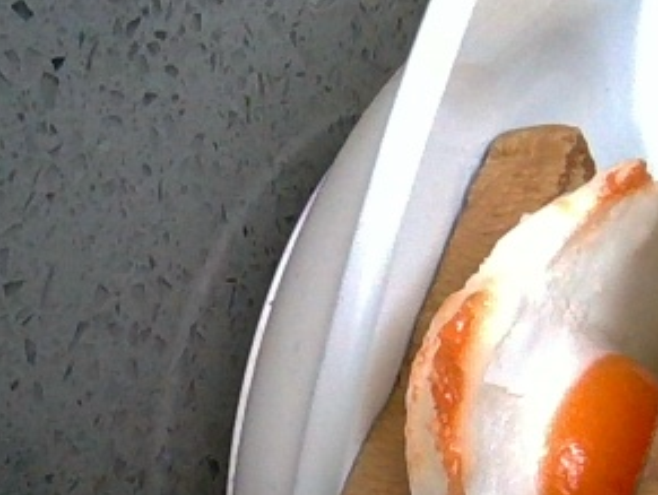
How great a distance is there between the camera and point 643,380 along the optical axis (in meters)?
0.131

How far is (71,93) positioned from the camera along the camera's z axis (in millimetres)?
89

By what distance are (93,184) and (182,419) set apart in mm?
35

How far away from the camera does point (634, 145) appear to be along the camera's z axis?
0.192 m

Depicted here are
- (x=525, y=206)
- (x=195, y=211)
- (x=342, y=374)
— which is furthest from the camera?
(x=525, y=206)

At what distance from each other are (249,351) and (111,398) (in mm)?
28

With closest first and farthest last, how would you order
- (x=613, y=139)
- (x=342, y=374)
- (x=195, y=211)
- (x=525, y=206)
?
1. (x=342, y=374)
2. (x=195, y=211)
3. (x=525, y=206)
4. (x=613, y=139)

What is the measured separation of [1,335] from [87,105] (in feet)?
0.082

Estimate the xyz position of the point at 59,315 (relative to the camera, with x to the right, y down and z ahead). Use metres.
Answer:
(-0.028, 0.007, 0.091)

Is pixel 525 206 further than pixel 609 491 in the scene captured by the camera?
Yes

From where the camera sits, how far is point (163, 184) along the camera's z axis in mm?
104

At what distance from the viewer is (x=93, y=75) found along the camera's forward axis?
0.301ft

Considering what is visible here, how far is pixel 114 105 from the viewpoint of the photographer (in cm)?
9.5

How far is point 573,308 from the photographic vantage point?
0.134 metres

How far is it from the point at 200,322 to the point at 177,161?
0.021 meters

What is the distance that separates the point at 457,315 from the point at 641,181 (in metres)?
0.040

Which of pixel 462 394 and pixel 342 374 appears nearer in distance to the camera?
pixel 342 374

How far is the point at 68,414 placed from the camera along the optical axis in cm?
9.4

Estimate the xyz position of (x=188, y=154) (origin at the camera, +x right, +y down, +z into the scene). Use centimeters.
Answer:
(-1.6, -1.1, 10.7)

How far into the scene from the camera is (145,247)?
10.2 cm

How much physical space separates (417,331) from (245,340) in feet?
0.090

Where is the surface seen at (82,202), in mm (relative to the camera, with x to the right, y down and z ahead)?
(-26, -5, 92)
